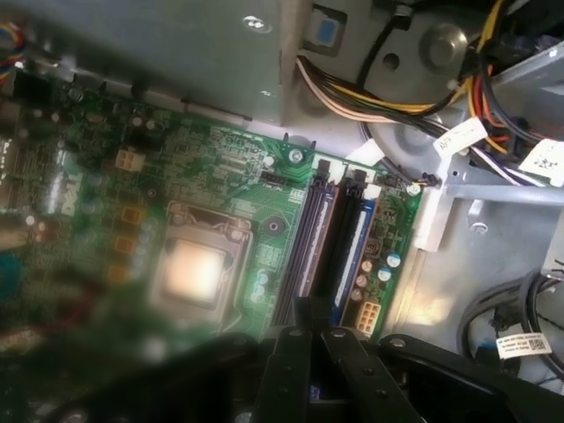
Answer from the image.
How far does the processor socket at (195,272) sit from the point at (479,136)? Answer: Approximately 17.4 cm.
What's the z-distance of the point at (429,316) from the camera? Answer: Approximately 23.3 cm.
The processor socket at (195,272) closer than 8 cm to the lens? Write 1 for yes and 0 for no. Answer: 0
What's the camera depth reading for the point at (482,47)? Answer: Approximately 15.4 cm.
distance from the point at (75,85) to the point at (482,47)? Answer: Approximately 21.4 cm.
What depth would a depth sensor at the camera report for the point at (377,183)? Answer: Approximately 20.7 cm.
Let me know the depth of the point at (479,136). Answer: Approximately 17.9 cm.
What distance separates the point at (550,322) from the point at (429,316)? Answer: Approximately 7.9 cm.
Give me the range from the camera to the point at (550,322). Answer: Approximately 22.8 cm.
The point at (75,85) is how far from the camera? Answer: Approximately 19.9 cm.
